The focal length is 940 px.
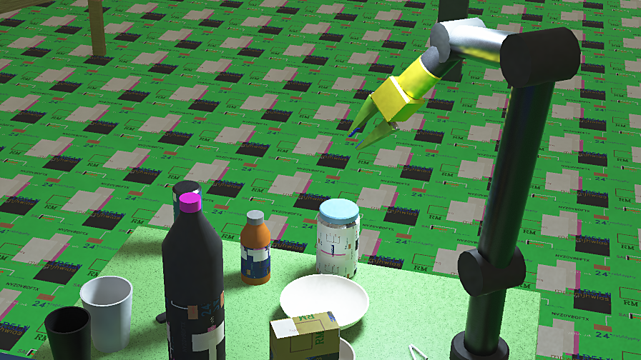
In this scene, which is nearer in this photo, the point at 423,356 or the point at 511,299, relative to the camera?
the point at 423,356

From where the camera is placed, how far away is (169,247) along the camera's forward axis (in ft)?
4.375

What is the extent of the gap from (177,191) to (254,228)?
169mm

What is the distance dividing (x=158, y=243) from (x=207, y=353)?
417mm

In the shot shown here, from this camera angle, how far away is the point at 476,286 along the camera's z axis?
4.567 ft

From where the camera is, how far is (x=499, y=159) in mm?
1294

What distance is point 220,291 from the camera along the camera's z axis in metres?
1.383

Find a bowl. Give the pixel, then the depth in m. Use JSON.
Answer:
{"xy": [325, 298], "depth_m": 1.634}

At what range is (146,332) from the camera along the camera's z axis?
1.548 meters

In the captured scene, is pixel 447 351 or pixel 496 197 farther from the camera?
pixel 447 351

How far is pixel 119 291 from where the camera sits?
1.516 metres

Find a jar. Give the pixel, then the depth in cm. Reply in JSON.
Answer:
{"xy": [338, 238], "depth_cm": 163.9}

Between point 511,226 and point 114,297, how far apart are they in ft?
2.124

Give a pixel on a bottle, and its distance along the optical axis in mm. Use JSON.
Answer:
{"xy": [255, 250], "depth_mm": 1634}

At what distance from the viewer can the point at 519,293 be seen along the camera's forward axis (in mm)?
1674

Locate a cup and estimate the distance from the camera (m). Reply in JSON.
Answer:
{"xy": [109, 316], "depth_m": 1.455}

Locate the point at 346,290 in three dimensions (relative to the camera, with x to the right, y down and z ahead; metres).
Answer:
(0.045, 0.192, 1.633)

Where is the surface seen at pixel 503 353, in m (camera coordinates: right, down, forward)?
(0.287, 0.273, 1.472)

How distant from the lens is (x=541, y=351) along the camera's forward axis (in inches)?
107.65

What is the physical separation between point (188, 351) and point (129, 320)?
0.144 meters

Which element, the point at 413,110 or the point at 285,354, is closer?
the point at 285,354
